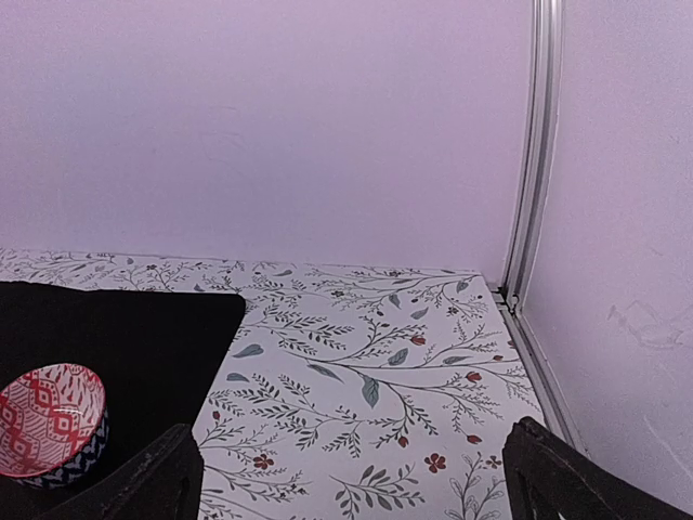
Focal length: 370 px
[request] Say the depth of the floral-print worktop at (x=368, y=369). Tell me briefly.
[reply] Around 33.4cm.
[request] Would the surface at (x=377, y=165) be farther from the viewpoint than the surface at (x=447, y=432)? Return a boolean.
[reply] true
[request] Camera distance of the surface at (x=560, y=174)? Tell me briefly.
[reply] Approximately 38.4cm.
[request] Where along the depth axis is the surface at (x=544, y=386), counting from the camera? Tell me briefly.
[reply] Estimated at 31.8cm.
